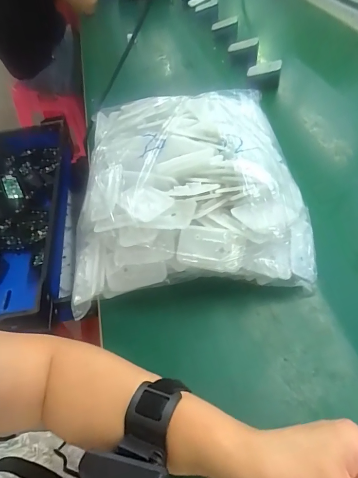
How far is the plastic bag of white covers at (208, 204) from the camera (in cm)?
43.2
